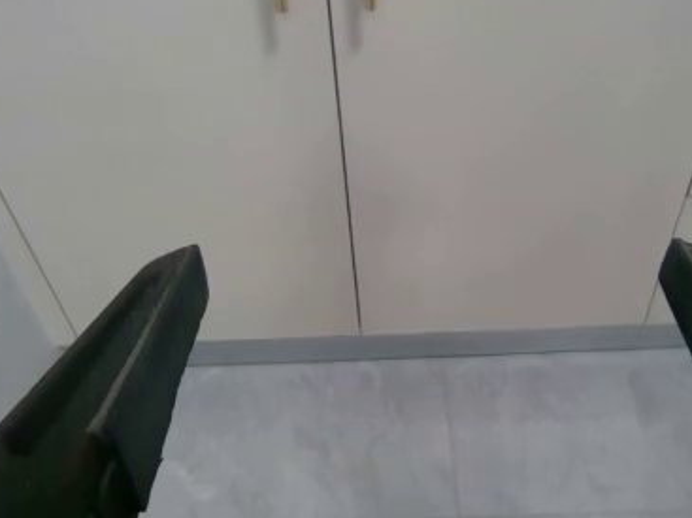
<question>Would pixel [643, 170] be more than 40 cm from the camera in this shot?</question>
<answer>yep</answer>
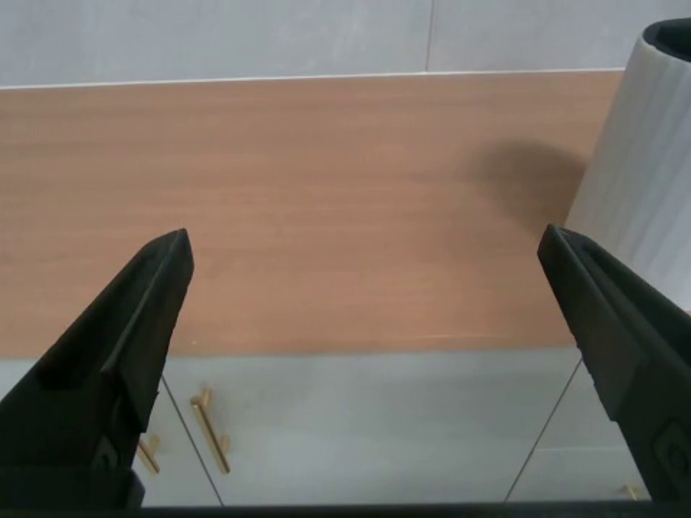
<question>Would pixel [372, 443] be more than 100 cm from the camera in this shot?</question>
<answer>nope</answer>
